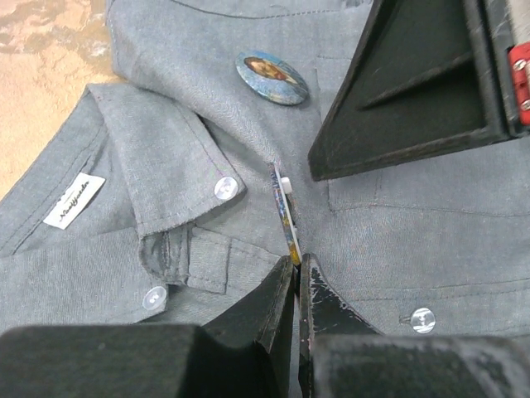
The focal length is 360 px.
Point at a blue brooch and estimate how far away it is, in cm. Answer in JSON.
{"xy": [267, 74], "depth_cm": 19.8}
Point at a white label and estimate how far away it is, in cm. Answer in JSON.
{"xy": [82, 190], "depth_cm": 18.2}
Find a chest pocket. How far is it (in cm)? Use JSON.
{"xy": [509, 178], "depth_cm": 19.9}
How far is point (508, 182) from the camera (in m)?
0.20
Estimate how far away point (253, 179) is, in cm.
18.7
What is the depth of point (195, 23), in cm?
21.0
